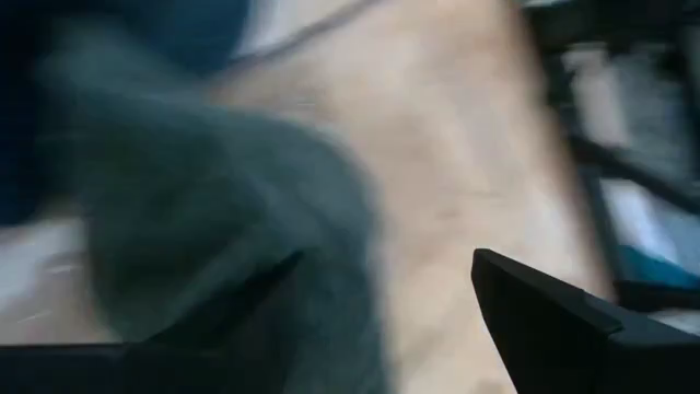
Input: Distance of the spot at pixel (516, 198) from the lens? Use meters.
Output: about 0.378 m
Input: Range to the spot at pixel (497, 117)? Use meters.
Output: about 0.367 m
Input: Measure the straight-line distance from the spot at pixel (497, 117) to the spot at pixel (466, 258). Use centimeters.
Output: about 15.2 cm
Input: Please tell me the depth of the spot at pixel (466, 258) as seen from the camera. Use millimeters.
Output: about 328 mm
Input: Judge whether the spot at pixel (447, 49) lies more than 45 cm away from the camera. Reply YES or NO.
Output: NO
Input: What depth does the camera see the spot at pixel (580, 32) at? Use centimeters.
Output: about 37.9 cm
